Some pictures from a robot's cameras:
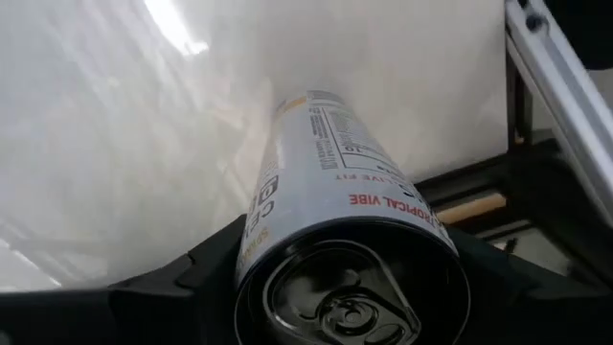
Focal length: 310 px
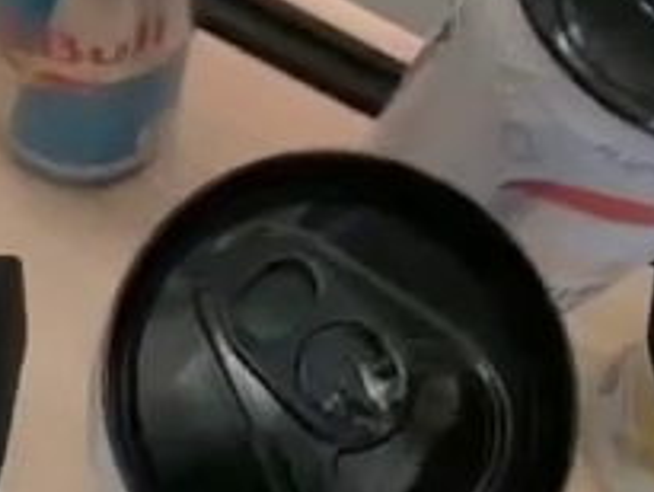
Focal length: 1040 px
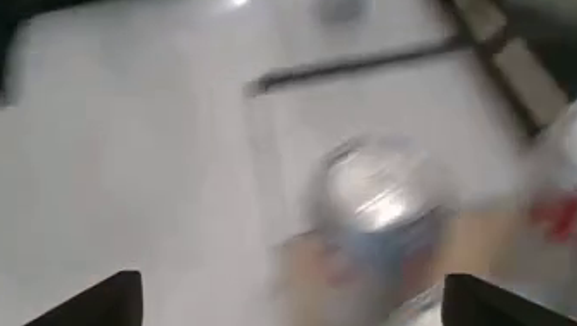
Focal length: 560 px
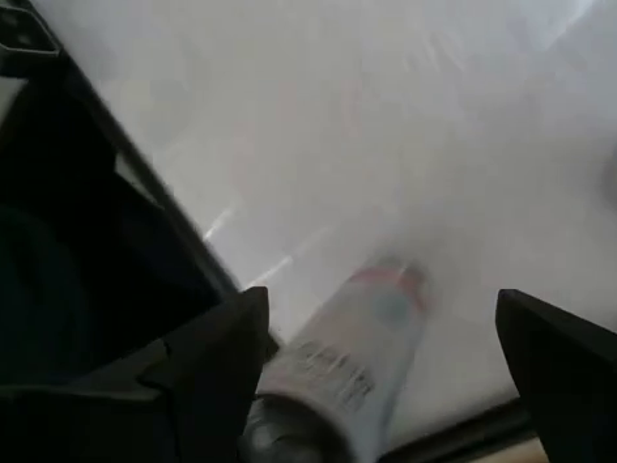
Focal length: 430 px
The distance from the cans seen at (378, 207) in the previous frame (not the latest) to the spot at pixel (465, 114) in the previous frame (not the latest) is 31.2 centimeters.
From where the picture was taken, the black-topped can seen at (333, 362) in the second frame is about 12.3 centimeters away.
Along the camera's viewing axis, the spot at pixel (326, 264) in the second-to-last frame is 26.8 centimeters out.
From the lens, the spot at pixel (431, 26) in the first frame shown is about 20.1 centimeters away.
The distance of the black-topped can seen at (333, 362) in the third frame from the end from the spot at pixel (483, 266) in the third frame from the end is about 2.3 centimeters.
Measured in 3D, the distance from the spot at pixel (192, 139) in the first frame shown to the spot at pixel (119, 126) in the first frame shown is 4.6 centimeters.
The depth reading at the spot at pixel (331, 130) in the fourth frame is 25.2 centimeters.
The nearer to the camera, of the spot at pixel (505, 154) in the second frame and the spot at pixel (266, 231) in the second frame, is the spot at pixel (266, 231) in the second frame.
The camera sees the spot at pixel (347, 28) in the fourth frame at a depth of 23.6 centimeters.
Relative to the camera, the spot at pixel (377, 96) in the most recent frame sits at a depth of 23.4 centimeters.
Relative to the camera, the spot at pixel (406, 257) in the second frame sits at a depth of 13.0 centimeters.
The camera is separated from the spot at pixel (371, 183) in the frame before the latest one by 25.5 centimeters.
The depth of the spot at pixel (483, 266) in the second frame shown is 13.1 centimeters.
